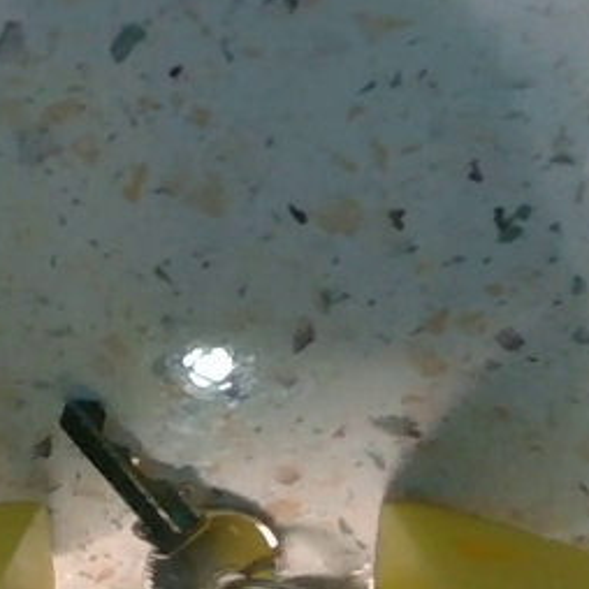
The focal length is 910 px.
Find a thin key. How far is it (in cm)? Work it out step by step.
Position in the image: (168, 522)
Edges: (65, 407), (185, 539)
Size in pixels = sqrt((185 - 65)^2 + (539 - 407)^2) = 178 px
Real size ≈ 1.9 cm
Distance from the camera = focal length * real size / size in pixels = 910 * 1.9 / 178 = 9.7 cm
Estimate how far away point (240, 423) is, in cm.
8.7
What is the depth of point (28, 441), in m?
0.091
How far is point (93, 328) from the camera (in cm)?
8.4
